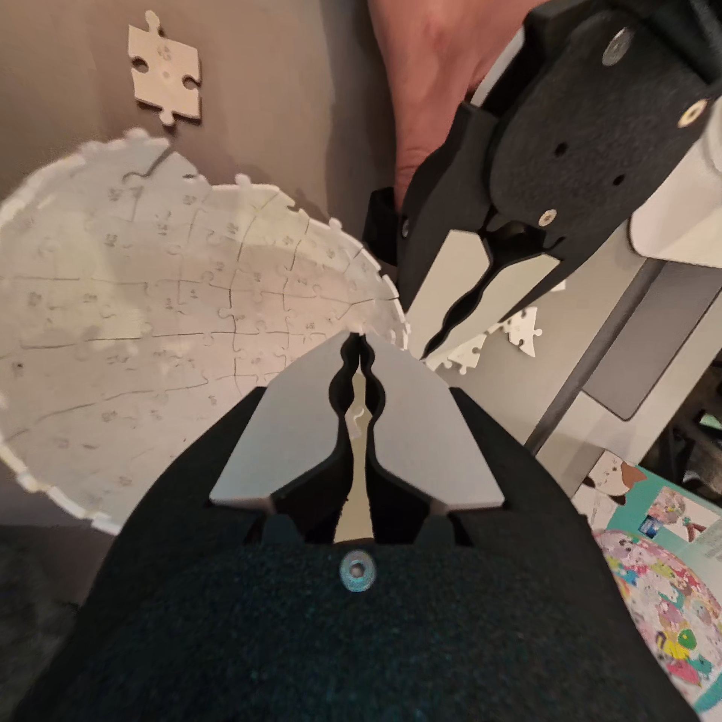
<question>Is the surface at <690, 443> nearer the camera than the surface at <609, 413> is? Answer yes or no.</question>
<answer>No.</answer>
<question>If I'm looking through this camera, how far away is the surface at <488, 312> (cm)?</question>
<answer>14.9 cm.</answer>
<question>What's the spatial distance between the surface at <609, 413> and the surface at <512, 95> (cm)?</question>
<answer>33.2 cm.</answer>
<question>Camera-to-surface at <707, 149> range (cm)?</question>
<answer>24.0 cm.</answer>
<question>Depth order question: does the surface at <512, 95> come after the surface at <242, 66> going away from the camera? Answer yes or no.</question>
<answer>No.</answer>
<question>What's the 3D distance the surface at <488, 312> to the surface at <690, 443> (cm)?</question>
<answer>221.7 cm.</answer>
